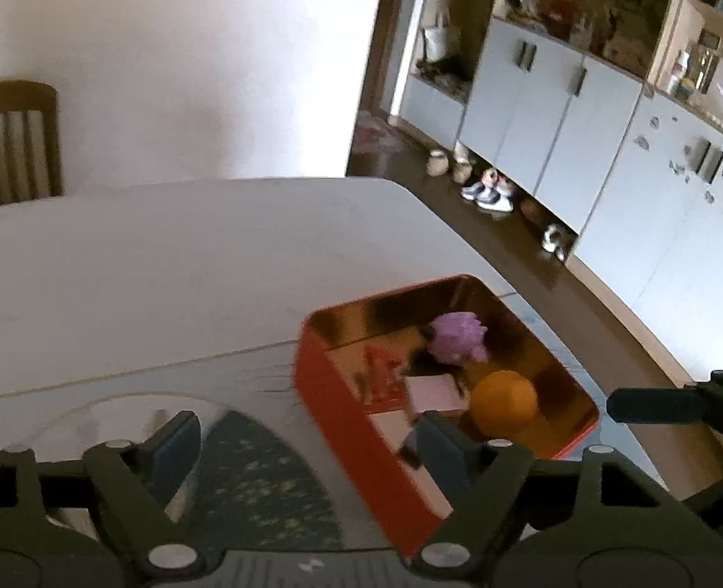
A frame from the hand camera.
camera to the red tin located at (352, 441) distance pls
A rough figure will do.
12 inches

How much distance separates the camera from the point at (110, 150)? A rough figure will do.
41 inches

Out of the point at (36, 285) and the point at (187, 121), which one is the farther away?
The point at (187, 121)

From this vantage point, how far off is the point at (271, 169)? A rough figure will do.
52 inches

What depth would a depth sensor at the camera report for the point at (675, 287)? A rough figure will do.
64 inches

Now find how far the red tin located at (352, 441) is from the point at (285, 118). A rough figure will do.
45 inches

